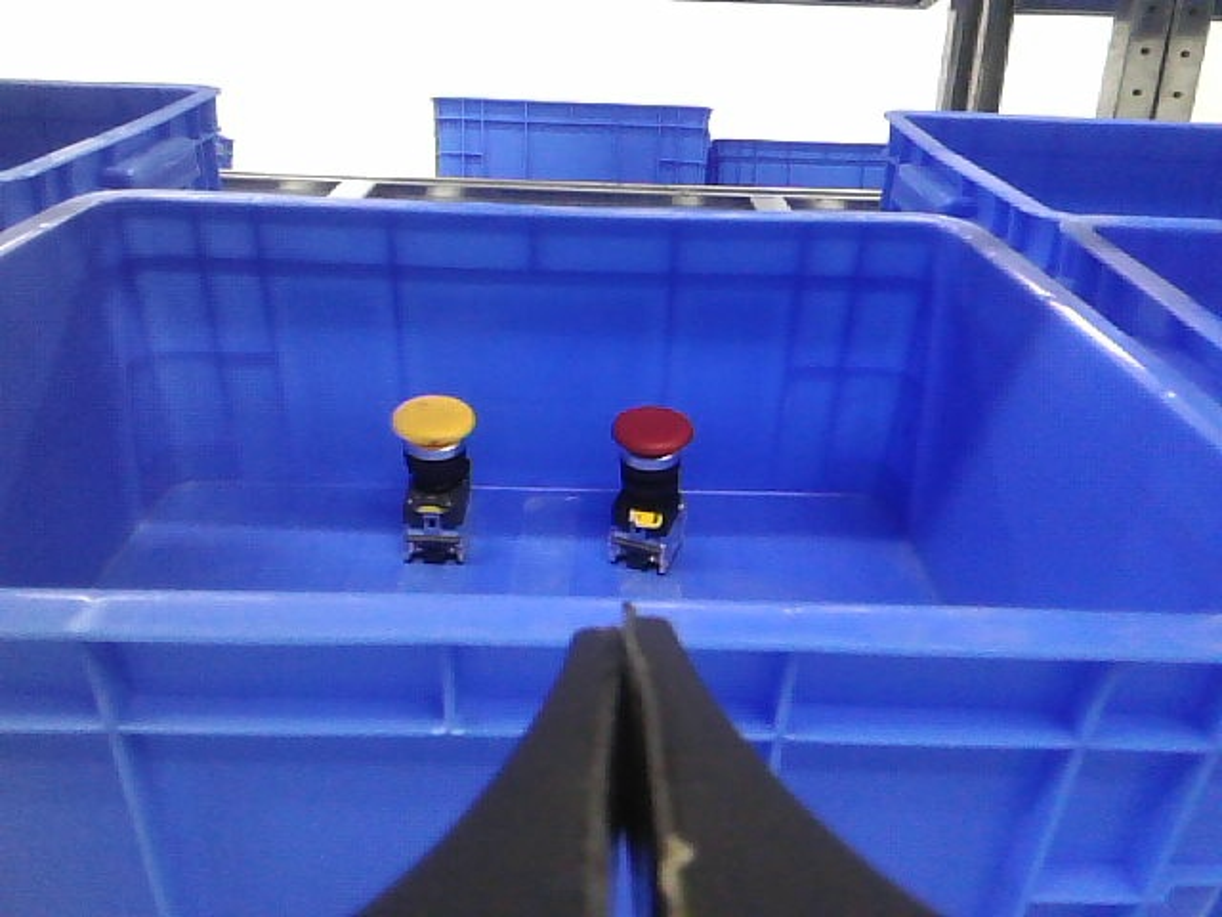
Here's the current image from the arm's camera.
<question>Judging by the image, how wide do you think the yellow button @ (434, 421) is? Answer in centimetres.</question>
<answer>3.7 cm.</answer>
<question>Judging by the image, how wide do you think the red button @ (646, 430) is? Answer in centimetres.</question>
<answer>3.7 cm.</answer>
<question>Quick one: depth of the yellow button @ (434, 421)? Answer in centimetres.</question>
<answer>43.7 cm.</answer>
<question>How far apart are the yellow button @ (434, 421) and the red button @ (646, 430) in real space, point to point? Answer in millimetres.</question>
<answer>99 mm.</answer>
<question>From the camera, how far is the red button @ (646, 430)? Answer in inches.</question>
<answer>17.3 in.</answer>
